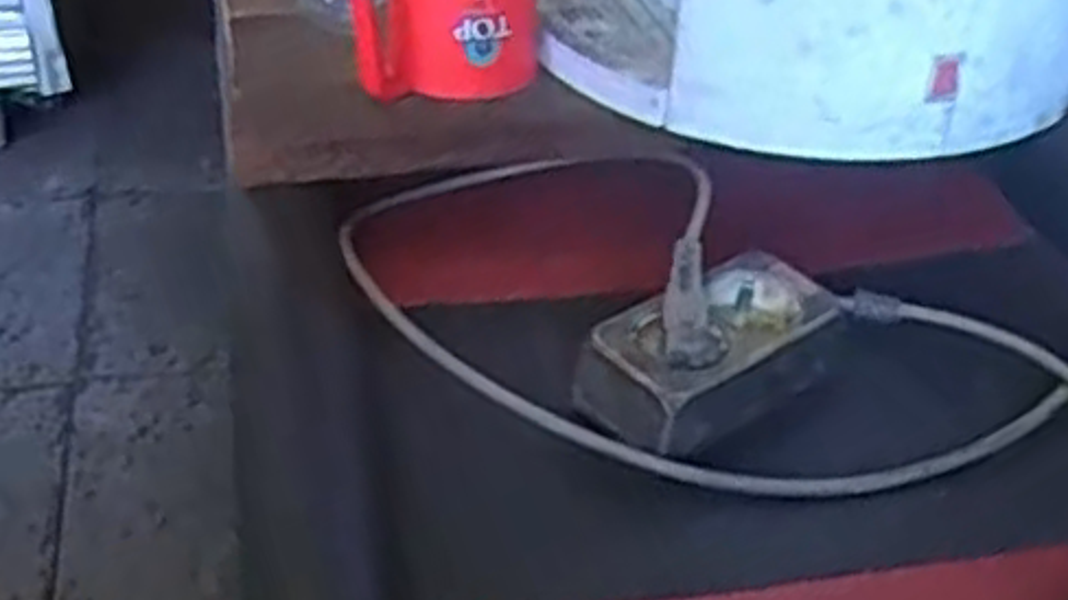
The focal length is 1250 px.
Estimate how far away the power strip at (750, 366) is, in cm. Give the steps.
Edges: (584, 416), (832, 293)
Physical size ≈ 11.3 cm
Size in the image = √((832 - 584)² + (416 - 293)²) = 277 px
Distance = focal length × physical size / size in the image = 1250 × 11.3 / 277 = 51.0 cm
